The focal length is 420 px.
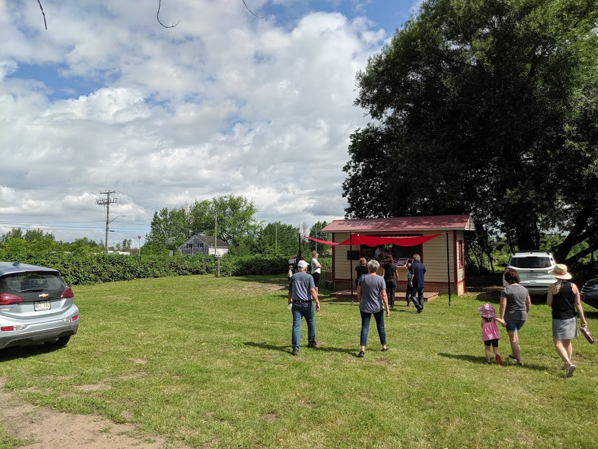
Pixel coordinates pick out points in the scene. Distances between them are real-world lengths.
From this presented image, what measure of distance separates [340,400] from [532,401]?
7.35 ft

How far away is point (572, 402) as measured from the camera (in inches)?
193

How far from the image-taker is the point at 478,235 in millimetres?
24906

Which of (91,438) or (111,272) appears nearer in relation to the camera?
(91,438)

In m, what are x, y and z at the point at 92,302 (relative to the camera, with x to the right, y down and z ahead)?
(-7.17, 2.71, 14.71)

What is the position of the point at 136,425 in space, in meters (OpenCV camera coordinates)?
(-1.63, 2.03, 4.27)

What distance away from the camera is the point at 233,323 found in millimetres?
10539

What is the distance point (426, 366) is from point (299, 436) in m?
3.13

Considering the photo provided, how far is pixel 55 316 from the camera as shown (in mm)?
7012

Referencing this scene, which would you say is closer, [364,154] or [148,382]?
[148,382]

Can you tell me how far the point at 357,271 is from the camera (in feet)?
45.1

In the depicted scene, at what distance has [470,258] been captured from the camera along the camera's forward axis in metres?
29.3

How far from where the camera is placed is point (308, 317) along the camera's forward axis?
7.52m

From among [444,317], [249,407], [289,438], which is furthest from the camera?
[444,317]

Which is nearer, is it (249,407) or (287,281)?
(249,407)

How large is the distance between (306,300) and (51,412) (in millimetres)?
3987

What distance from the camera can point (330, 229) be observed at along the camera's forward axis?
1930 centimetres

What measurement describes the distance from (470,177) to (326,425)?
21.2m

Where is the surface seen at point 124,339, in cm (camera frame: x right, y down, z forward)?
(-344, 227, 832)

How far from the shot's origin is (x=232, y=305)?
47.3 feet

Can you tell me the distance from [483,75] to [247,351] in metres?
17.6

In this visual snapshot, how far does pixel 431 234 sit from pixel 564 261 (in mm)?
10910

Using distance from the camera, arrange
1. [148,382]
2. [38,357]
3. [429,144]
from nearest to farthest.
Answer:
[148,382]
[38,357]
[429,144]
